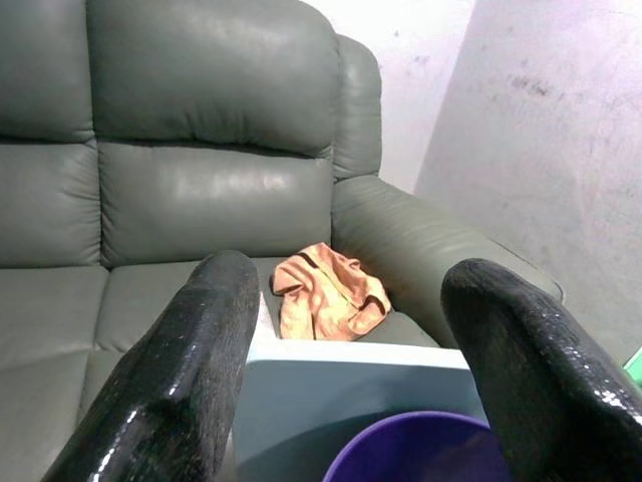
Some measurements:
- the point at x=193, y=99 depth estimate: 0.84 m
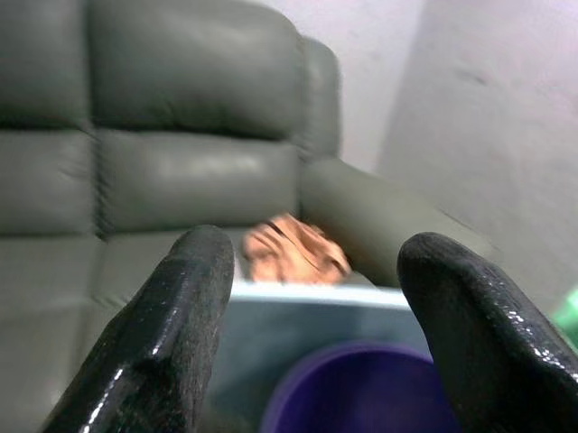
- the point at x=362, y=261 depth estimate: 0.83 m
